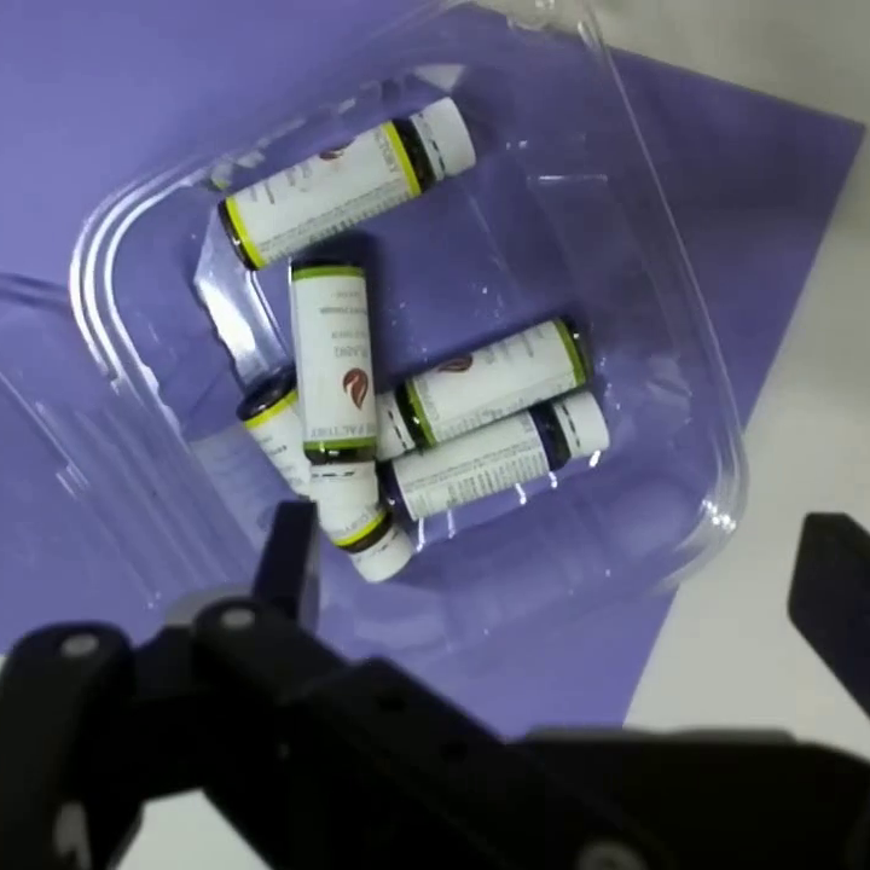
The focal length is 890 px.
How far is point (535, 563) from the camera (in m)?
0.34
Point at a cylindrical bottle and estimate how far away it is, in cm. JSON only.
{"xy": [371, 173], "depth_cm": 26.2}
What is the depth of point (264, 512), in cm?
32.2
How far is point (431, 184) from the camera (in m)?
0.27
